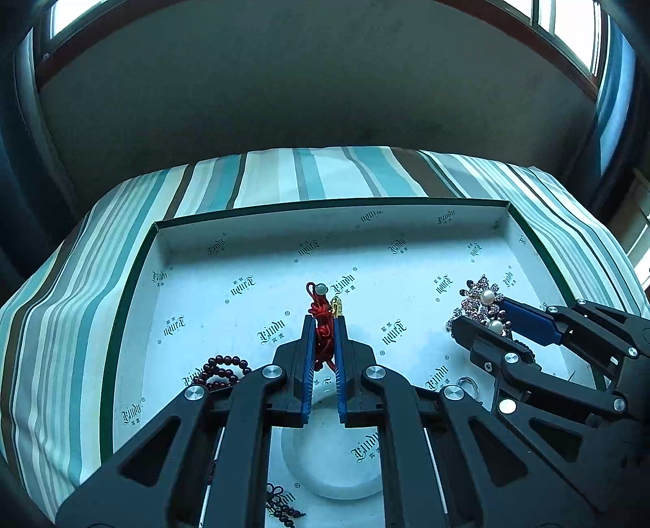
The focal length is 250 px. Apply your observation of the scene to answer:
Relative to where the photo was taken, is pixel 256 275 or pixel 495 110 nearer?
pixel 256 275

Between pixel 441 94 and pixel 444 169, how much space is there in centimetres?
36.5

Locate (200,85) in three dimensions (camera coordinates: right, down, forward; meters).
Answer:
(-0.277, -0.395, 0.397)

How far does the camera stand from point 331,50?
15.61 inches

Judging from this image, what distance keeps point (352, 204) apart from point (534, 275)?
0.187 meters

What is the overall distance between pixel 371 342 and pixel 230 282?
0.110 meters

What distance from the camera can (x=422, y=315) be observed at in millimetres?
164

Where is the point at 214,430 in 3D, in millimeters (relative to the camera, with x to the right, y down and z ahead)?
(-37, 56, 64)

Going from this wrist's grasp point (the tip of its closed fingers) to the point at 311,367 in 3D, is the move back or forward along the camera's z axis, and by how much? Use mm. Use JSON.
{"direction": "back", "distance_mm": 42}

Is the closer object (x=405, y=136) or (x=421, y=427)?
(x=421, y=427)

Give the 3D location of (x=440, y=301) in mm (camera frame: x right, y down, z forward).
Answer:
(86, 28, 171)

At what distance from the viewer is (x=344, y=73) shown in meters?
0.445

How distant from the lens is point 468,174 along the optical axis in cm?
33.5

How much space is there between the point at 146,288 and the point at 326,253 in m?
0.146

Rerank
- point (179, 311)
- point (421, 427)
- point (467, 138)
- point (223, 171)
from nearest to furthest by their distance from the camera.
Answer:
point (421, 427)
point (179, 311)
point (223, 171)
point (467, 138)

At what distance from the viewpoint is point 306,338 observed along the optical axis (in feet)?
0.336

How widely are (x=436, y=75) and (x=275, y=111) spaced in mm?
418

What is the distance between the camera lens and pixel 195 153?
52.6 centimetres

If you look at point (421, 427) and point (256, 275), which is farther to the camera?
point (256, 275)

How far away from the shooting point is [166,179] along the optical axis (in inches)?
12.22

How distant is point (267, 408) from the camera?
0.220 ft

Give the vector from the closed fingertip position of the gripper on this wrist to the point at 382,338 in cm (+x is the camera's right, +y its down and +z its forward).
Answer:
(3.7, 1.3, 2.3)

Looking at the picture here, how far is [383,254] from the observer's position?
7.79 inches

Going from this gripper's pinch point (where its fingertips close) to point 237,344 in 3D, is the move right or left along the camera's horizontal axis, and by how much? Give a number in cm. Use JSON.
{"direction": "left", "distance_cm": 5.6}

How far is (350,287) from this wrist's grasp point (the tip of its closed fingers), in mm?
54

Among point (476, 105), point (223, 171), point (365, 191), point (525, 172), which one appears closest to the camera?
point (365, 191)

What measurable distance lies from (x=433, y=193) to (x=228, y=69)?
1.604 ft
